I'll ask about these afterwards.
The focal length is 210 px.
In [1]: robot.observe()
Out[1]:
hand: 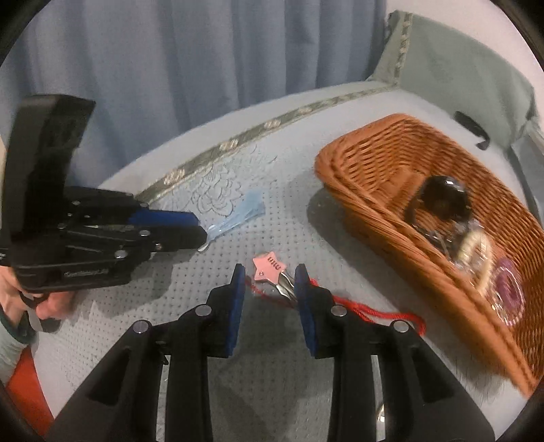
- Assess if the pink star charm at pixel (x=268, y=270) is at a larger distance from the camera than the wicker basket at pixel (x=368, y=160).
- no
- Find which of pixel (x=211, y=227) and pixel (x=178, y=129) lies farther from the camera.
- pixel (x=178, y=129)
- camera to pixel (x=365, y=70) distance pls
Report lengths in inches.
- approx. 29.5 in
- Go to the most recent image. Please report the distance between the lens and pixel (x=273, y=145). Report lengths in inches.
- approx. 10.3 in
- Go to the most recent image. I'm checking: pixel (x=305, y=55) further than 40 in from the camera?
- no
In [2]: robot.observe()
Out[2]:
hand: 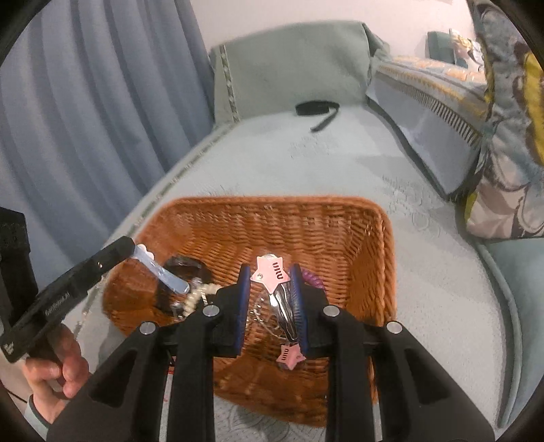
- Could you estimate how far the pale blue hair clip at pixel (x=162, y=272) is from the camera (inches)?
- approx. 7.1 in
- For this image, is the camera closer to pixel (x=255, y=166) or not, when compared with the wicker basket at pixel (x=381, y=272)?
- no
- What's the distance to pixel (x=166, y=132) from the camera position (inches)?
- approx. 27.3 in
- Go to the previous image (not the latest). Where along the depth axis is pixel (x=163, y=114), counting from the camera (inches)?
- approx. 13.8 in
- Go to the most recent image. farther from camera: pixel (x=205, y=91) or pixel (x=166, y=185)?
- pixel (x=205, y=91)
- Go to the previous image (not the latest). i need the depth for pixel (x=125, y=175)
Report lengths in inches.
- approx. 10.1 in
